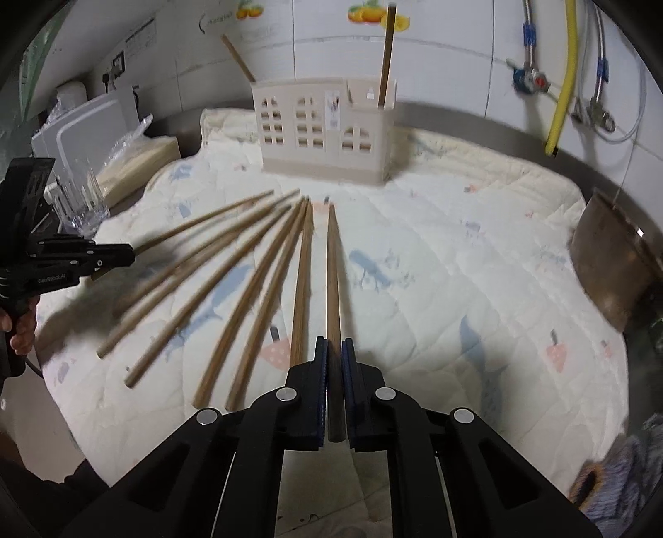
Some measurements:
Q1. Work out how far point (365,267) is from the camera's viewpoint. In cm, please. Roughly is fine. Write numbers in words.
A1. Twenty-one centimetres

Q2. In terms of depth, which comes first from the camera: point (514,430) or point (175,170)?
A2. Point (514,430)

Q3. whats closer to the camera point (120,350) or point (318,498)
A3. Point (318,498)

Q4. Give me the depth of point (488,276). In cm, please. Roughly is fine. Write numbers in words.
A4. Twenty centimetres

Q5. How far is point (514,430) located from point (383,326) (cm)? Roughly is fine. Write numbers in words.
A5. Twelve centimetres

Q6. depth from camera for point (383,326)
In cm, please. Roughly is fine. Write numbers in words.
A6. Seventeen centimetres

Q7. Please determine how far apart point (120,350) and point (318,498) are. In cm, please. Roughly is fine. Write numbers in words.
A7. Eighteen centimetres

